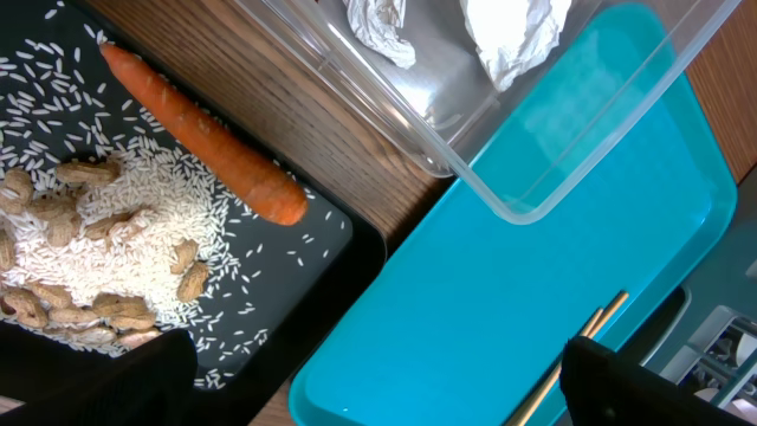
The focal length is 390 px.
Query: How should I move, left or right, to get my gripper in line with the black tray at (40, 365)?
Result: left
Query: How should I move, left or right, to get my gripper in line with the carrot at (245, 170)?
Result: left
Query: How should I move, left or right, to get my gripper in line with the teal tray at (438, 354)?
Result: right
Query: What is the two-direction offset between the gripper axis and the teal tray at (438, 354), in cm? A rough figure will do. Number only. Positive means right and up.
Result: (5, -19)
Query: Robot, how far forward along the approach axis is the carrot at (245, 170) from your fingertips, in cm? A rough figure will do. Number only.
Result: 13
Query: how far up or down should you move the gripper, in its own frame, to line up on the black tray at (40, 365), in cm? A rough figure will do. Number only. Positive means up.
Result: -11
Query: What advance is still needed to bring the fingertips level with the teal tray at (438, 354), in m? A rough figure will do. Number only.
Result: 0.18
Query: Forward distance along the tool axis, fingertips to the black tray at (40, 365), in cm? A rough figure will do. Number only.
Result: 9
